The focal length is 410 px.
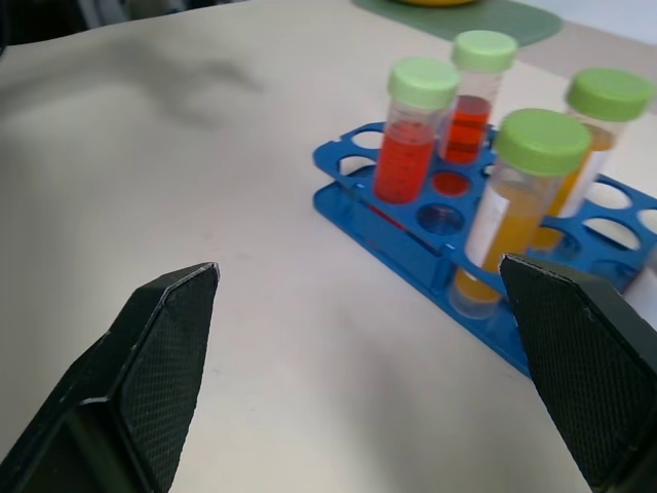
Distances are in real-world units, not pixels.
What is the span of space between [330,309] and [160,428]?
0.586 ft

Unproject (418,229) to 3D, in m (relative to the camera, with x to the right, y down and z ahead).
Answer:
(0.051, -0.007, 0.227)

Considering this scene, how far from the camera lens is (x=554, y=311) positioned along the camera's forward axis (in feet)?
0.257

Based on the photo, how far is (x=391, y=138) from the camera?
22.1cm

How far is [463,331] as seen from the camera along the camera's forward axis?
0.232m

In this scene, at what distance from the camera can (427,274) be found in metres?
0.238

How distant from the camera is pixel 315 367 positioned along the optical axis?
0.216 metres

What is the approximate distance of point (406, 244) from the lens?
0.240 m

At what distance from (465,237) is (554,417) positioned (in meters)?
0.152

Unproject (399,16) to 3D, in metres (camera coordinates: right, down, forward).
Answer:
(0.110, -0.339, 0.606)

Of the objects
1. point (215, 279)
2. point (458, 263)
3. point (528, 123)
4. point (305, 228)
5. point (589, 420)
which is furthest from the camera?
point (305, 228)

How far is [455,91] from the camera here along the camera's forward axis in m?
0.198

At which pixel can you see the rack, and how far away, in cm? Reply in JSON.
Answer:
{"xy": [395, 220], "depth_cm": 23.5}

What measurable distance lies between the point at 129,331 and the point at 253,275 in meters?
0.196

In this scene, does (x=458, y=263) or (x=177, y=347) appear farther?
(x=458, y=263)

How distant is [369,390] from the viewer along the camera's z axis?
20.7 cm

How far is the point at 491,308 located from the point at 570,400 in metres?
0.159

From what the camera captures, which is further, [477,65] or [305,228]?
[305,228]
